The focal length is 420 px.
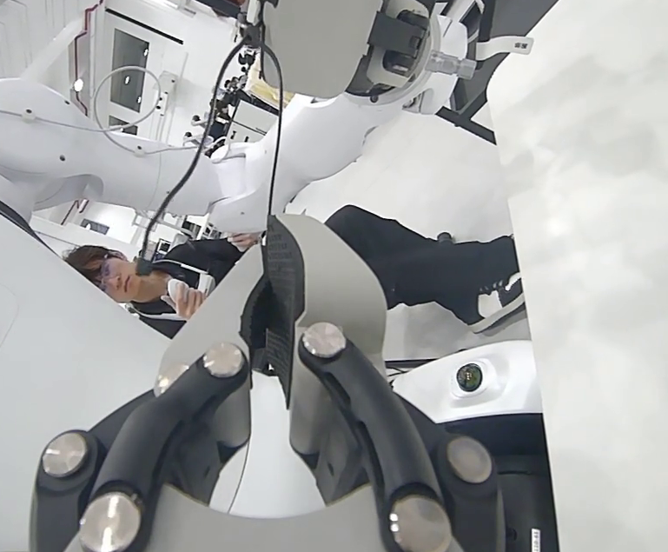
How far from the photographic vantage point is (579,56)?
382 mm

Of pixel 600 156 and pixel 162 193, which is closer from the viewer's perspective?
pixel 600 156

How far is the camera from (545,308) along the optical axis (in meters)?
0.359

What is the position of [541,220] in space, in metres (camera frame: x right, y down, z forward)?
(0.179, -0.047, 0.385)

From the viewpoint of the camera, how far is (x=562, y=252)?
1.169 feet

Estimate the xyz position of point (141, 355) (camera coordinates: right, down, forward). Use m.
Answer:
(-0.169, 0.071, 0.360)

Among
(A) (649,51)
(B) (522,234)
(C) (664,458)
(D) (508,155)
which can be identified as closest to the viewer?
(C) (664,458)

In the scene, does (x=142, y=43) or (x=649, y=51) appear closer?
(x=649, y=51)

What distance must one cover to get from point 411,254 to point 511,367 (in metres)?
0.458

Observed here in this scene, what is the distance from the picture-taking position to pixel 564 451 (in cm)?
31.4

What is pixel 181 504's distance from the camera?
2.49 inches

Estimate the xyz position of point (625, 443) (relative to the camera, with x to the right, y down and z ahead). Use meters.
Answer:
(0.172, 0.100, 0.278)

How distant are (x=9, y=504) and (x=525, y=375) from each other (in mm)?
589

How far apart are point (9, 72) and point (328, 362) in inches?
156.87

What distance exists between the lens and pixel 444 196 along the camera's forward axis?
1.644m

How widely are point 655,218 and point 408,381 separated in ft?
1.931

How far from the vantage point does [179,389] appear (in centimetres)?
7.6

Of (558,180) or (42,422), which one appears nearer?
(42,422)

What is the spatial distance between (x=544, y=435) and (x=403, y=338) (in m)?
0.803

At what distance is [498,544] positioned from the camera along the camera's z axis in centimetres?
7.0

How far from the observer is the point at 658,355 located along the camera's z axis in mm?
272

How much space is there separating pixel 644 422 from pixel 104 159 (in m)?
0.484

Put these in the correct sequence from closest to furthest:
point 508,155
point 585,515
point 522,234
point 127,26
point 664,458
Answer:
point 664,458 < point 585,515 < point 522,234 < point 508,155 < point 127,26
